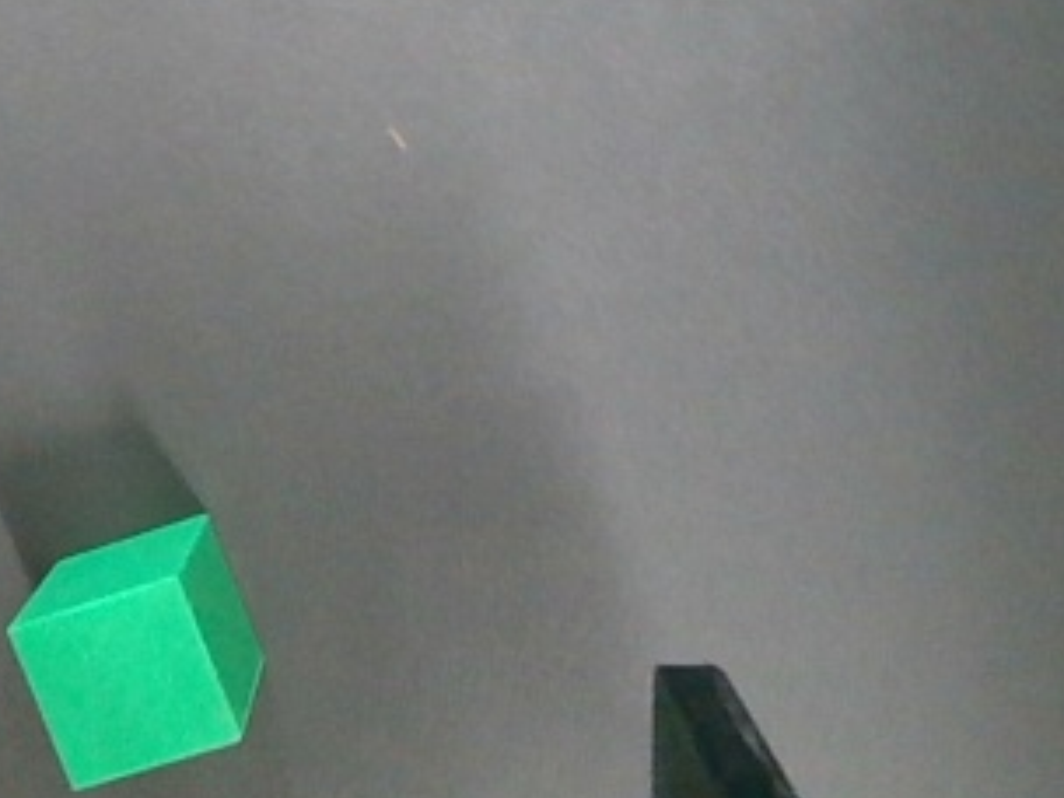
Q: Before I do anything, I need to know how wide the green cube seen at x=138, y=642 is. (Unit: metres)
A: approximately 0.045 m
